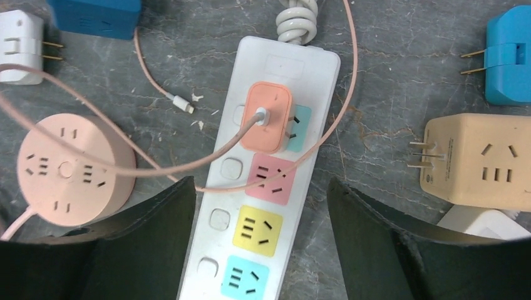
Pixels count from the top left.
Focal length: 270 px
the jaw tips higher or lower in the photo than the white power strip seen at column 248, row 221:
higher
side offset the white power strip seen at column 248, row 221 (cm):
1.1 to the left
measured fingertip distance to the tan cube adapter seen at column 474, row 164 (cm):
12.7
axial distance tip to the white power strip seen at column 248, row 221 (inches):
0.3
